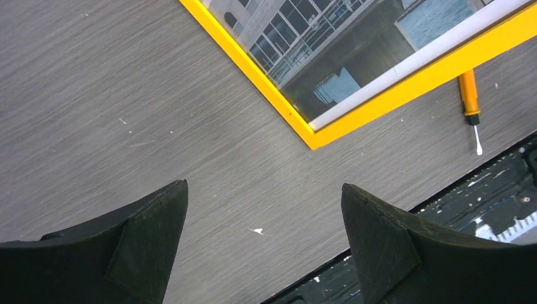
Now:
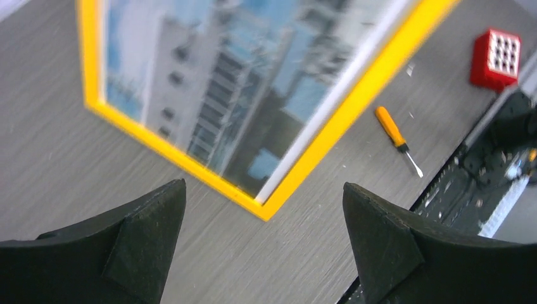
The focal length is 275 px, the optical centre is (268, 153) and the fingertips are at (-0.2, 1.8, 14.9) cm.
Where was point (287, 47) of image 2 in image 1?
out of view
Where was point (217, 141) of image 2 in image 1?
[292, 45]
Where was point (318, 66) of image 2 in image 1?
out of view
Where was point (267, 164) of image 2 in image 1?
[342, 88]
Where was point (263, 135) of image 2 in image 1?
[354, 52]
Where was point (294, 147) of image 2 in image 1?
[386, 77]
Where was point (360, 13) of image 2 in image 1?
out of view
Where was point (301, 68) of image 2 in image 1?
out of view
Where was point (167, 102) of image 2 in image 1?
out of view
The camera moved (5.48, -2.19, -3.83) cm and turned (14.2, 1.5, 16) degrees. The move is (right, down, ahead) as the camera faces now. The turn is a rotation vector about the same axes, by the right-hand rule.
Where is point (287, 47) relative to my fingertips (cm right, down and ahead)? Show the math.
Match in image 1: out of view, so can't triangulate
Depth ≈ 24.6 cm
Right of the camera ≈ 1.8 cm
Down from the camera ≈ -9.6 cm
Offset = (right, down, depth) − fingertips = (1.8, -9.6, 24.6) − (-0.2, 1.8, 14.9) = (2.0, -11.4, 9.7) cm
Between the fingers? no
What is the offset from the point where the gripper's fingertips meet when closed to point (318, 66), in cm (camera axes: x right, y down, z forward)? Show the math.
Match in image 1: out of view, so can't triangulate
Depth ≈ 24.6 cm
Right of the camera ≈ 4.6 cm
Down from the camera ≈ -7.9 cm
Offset = (right, down, depth) − fingertips = (4.6, -7.9, 24.6) − (-0.2, 1.8, 14.9) = (4.8, -9.7, 9.7) cm
Between the fingers? no
